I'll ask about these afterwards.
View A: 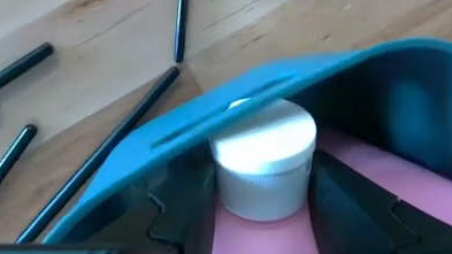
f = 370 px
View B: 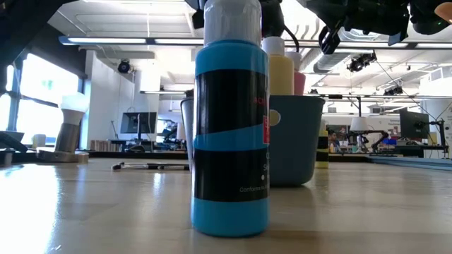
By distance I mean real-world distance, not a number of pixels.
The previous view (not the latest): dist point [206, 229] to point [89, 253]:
5cm.
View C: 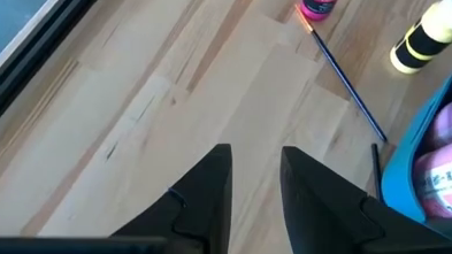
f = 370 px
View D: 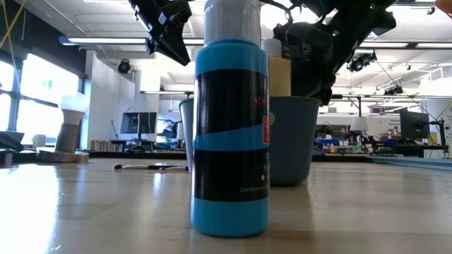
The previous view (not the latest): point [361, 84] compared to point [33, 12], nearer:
Point [361, 84].
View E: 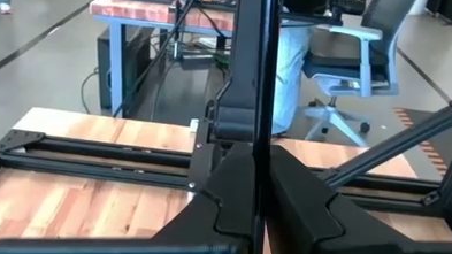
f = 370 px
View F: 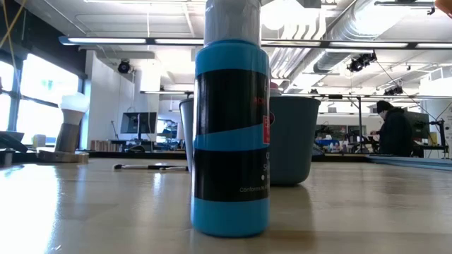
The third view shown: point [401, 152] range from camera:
29cm.
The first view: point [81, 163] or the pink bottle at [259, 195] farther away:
Point [81, 163].
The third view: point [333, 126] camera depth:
35cm.
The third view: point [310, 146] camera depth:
34cm.
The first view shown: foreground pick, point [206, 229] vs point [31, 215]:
Point [206, 229].
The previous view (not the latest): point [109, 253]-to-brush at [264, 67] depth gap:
6cm.
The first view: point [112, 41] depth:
15cm.
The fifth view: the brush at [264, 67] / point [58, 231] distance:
50cm.
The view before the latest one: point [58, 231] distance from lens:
51cm.
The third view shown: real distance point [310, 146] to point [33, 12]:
135cm.
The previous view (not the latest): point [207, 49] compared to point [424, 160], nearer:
Point [424, 160].
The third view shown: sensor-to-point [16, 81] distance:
34cm.
